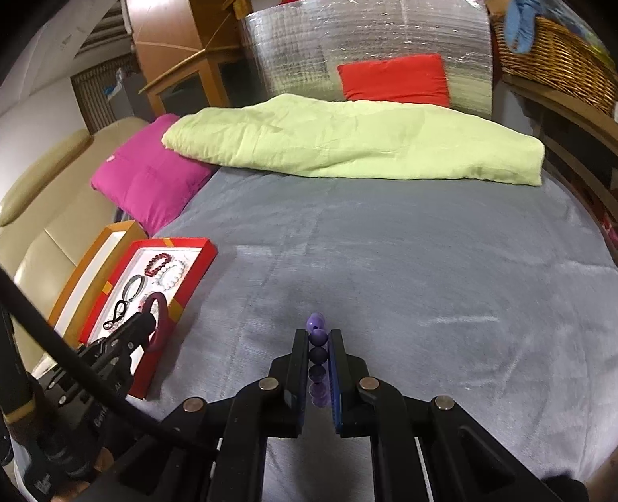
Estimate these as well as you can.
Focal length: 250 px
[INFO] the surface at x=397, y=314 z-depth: 24 centimeters
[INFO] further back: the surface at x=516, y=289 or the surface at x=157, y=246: The surface at x=157, y=246
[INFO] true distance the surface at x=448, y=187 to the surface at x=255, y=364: 43 centimeters
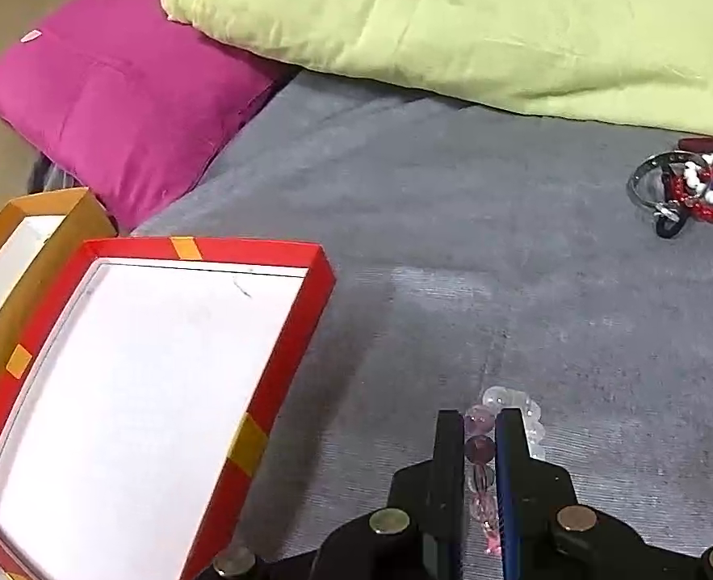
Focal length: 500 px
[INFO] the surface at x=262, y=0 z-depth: 42 centimeters
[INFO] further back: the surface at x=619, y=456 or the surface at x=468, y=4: The surface at x=468, y=4
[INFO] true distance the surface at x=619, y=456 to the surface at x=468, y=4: 40 centimeters
